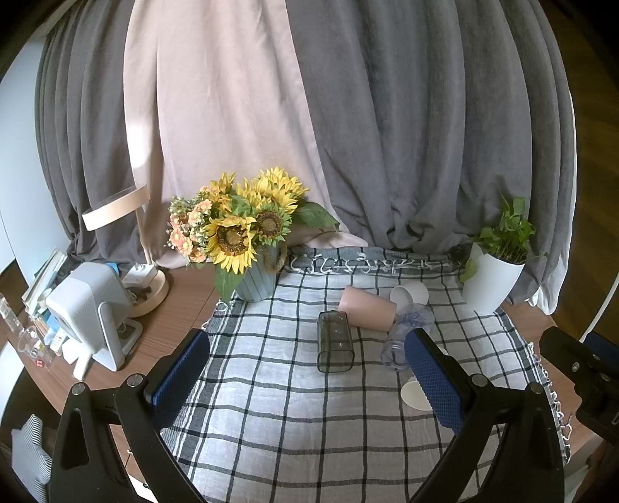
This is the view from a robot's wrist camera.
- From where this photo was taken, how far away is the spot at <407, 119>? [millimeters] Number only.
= 401
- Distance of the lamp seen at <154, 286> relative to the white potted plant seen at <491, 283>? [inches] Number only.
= 31.6
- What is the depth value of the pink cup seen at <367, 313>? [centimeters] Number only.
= 41.8
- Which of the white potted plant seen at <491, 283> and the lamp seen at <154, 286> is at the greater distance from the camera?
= lamp
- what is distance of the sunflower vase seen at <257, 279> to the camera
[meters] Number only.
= 0.482
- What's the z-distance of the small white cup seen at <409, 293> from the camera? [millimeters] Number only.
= 434
